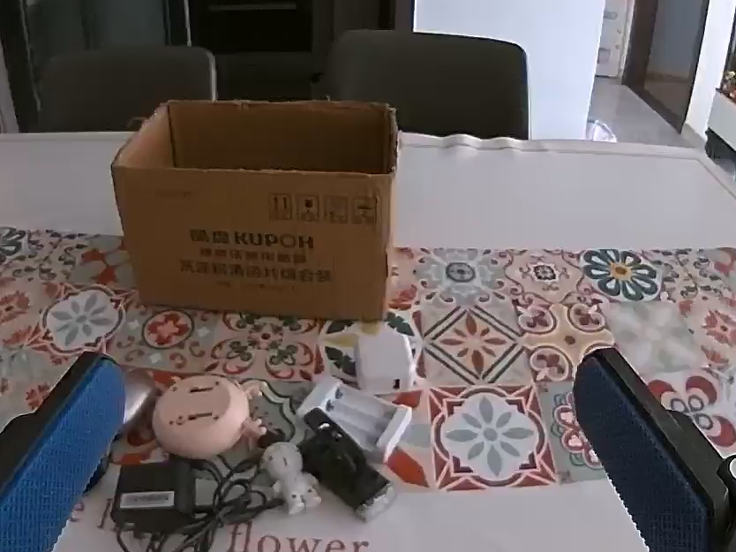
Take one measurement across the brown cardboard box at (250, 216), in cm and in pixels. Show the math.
Real size: about 20.3 cm
Edge pixels: (245, 310), (258, 102)
Size in the image = sqrt((258 - 245)^2 + (310 - 102)^2) = 208 px
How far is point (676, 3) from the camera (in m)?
3.069
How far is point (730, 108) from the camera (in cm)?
216.2
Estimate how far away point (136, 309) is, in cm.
48.7
